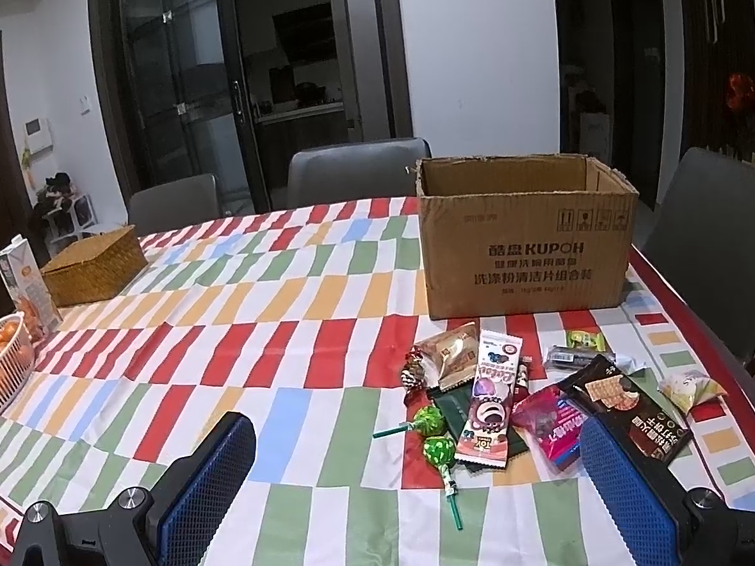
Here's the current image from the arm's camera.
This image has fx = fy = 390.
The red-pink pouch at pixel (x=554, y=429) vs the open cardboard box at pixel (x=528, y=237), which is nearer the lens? The red-pink pouch
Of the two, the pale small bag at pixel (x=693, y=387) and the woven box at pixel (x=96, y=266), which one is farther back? The woven box
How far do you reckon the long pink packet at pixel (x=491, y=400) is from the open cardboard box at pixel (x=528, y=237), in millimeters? 171 millimeters
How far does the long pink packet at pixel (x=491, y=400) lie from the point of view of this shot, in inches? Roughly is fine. 12 inches
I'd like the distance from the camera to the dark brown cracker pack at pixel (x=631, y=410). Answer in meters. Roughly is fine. 0.29 meters
